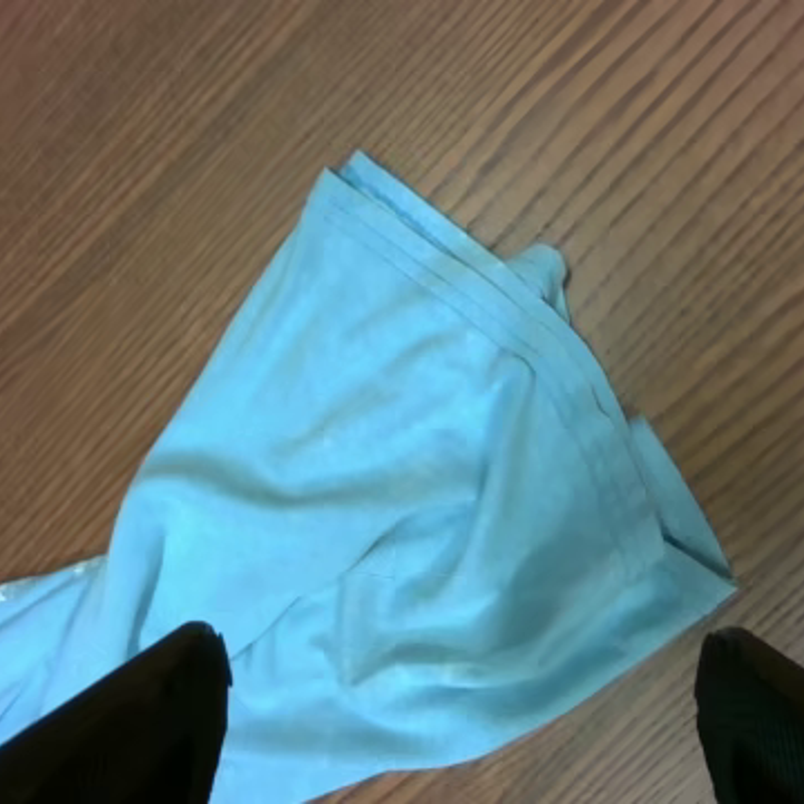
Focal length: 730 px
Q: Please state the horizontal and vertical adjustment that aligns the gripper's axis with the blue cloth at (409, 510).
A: Go 0.8 inches to the left and 3.5 inches down.
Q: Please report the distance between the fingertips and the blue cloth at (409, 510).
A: Around 7.8 inches, I'd say.
